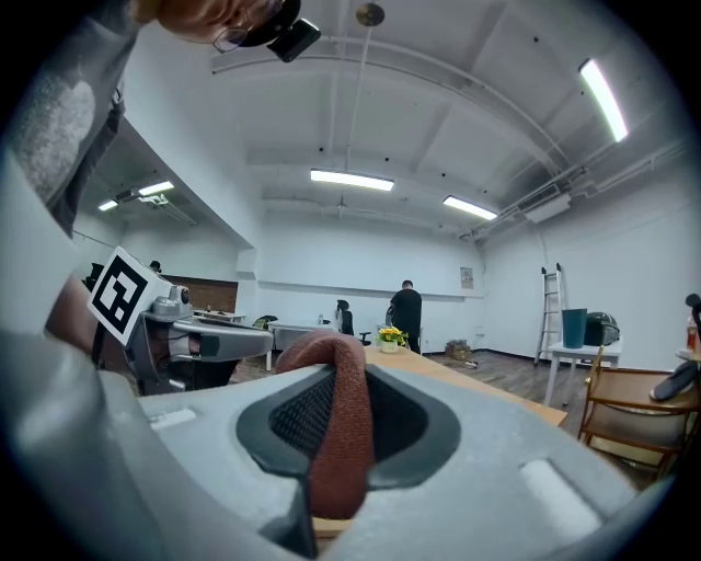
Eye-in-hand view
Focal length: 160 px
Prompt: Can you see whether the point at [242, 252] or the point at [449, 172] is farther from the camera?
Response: Out of the point at [242, 252] and the point at [449, 172], the one further from the camera is the point at [242, 252].

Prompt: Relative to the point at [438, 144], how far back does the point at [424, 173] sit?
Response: Along the optical axis, the point at [424, 173] lies beyond the point at [438, 144] by 2.0 feet.

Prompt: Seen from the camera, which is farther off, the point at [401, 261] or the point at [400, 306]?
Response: In this photo, of the point at [401, 261] and the point at [400, 306], the more distant one is the point at [401, 261].

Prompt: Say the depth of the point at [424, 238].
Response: The estimated depth of the point at [424, 238] from the camera is 11.8 feet.

